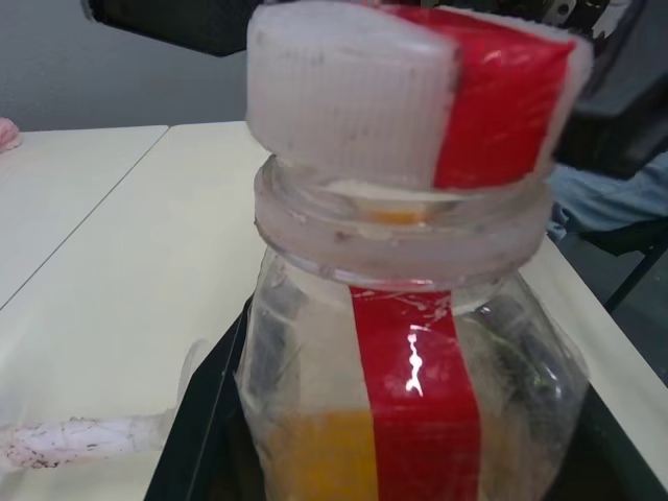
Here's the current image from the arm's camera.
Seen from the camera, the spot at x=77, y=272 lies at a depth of 30.4 centimeters.
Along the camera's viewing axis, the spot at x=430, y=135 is 6.6 centimeters out.
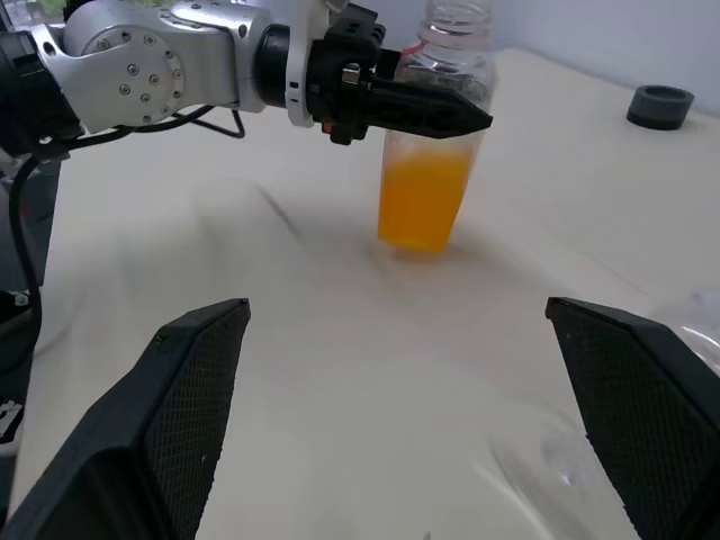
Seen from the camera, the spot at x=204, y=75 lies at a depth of 25.4 centimeters.
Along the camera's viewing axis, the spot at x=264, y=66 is 25.2 centimeters out.
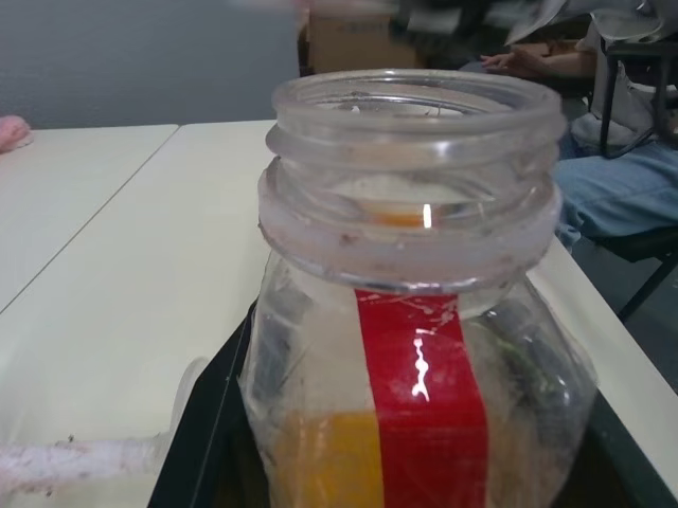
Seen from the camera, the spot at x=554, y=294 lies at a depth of 28.1 centimeters.
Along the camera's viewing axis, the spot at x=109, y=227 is 36.4 centimeters out.
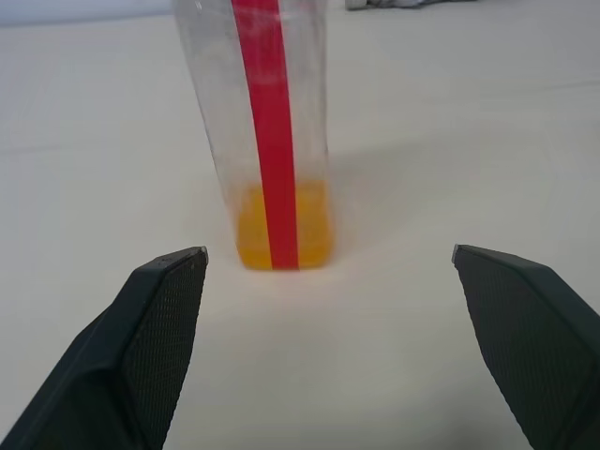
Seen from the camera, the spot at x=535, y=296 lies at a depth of 7.0 centimeters.
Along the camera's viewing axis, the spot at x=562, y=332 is 6.3 centimeters out.
